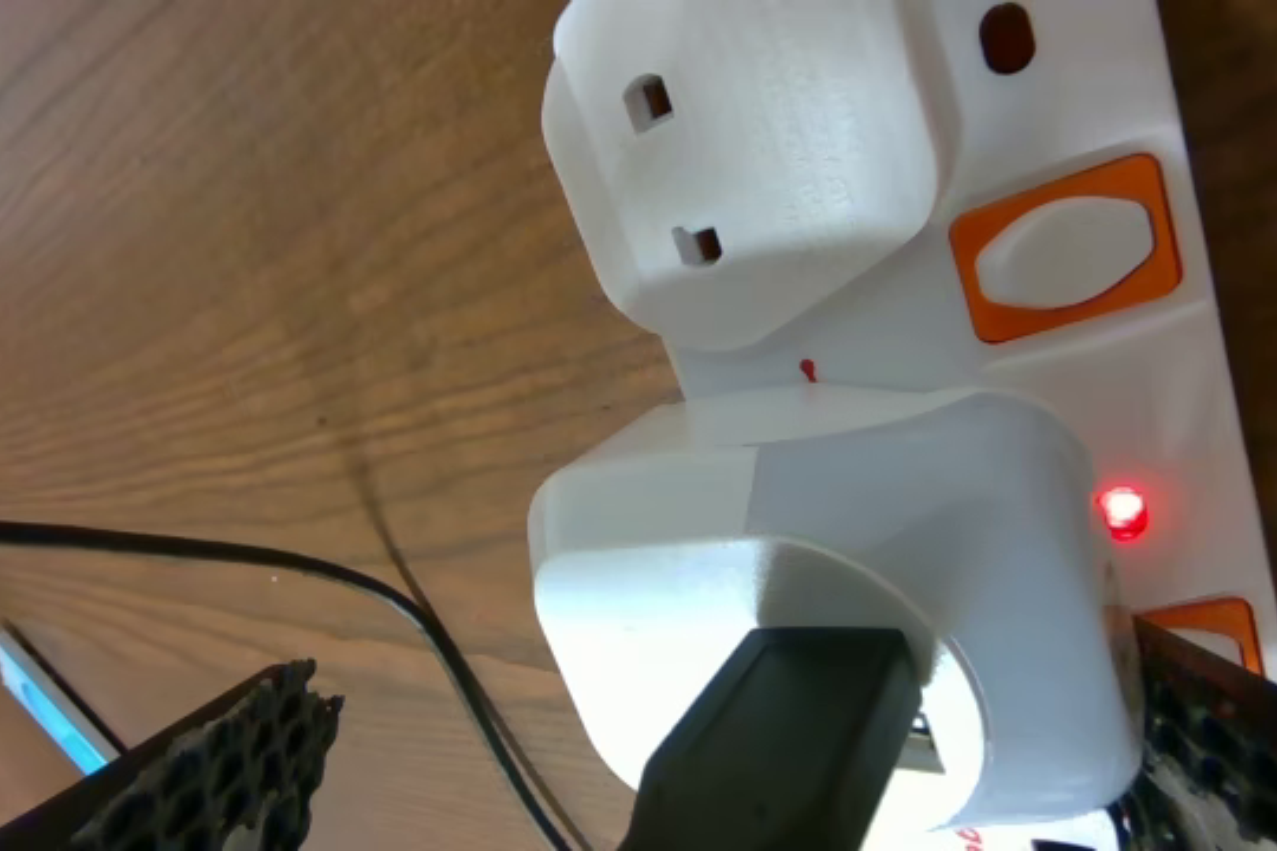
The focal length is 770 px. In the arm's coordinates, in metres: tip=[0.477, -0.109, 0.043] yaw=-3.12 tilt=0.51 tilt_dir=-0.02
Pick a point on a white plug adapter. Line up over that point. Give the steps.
White plug adapter: at (741, 140)
Going straight down, the gripper lands at: (667, 703)
Gap right in the picture ≈ -0.004 m
Gap up in the picture ≈ 0.064 m
Picture right, in the arm's axes = (cos(yaw), sin(yaw)) = (cos(-3.12), sin(-3.12)) = (-1.000, -0.022)
Picture up, in the arm's axes = (-sin(yaw), cos(yaw)) = (0.022, -1.000)
Move = gap right * picture right + gap up * picture up = -0.004 * (-1.000, -0.022) + 0.064 * (0.022, -1.000) = (0.005, -0.064) m
Goal = tip + move = (0.477, -0.109) + (0.005, -0.064) = (0.482, -0.173) m
Length of the move = sqrt(0.005^2 + (-0.064)^2) = 0.064 m
Lined up to begin with (within 0.02 m)? 0.064 >= 0.02, so no
